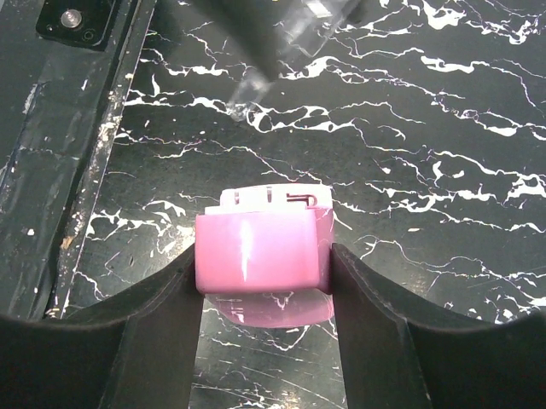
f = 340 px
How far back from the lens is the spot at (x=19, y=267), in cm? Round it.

30 cm

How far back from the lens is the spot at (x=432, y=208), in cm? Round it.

31 cm

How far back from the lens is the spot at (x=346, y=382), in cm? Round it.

11 cm

